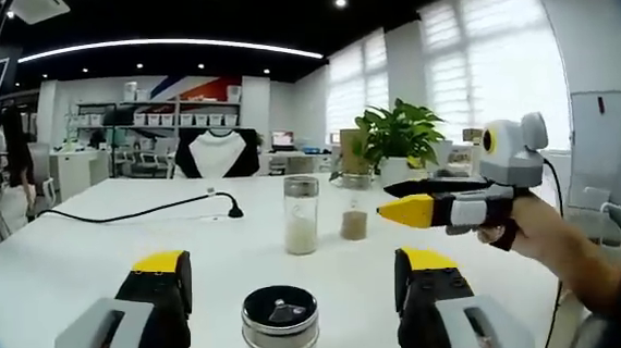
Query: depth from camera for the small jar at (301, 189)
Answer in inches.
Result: 13.1
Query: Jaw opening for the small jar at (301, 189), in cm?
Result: 4.7
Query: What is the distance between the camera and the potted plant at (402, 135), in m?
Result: 0.807
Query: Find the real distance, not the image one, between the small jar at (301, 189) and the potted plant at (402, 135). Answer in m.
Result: 0.633
